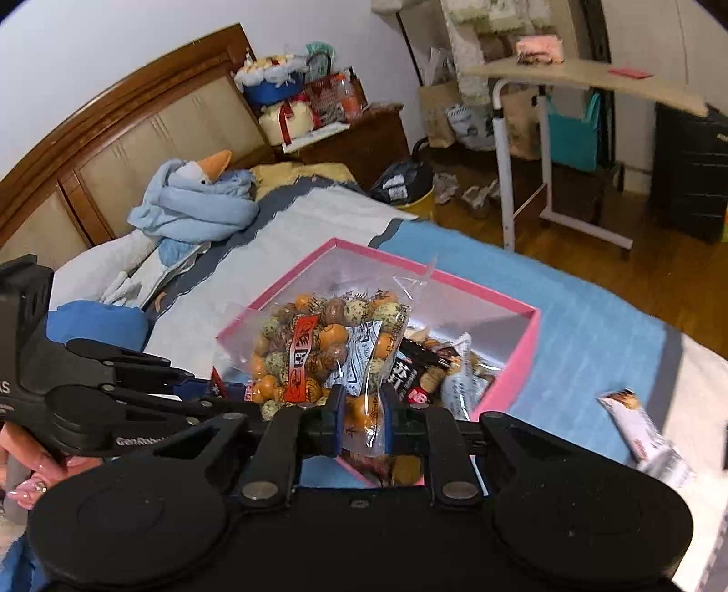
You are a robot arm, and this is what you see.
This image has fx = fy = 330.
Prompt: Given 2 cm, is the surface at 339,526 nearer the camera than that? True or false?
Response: false

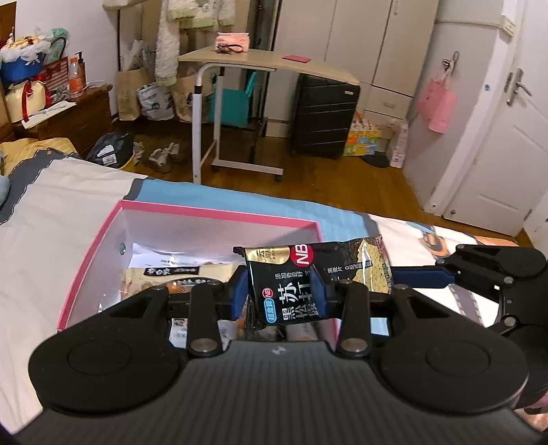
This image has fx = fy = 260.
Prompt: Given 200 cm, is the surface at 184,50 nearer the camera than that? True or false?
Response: true

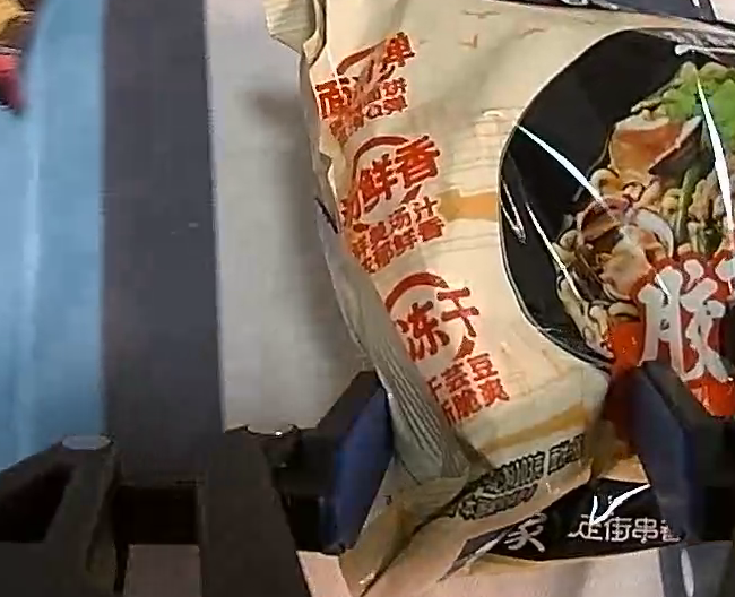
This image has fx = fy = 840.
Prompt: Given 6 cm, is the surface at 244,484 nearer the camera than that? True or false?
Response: false

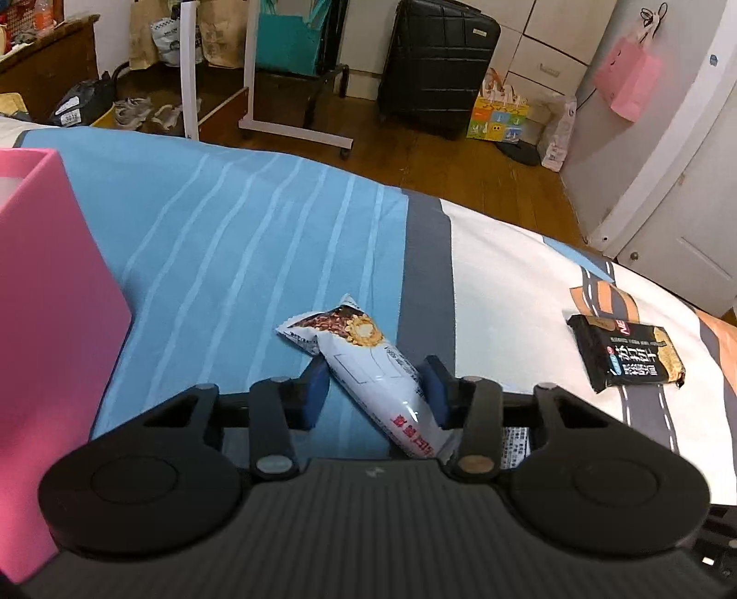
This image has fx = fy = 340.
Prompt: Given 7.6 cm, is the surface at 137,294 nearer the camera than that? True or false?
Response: false

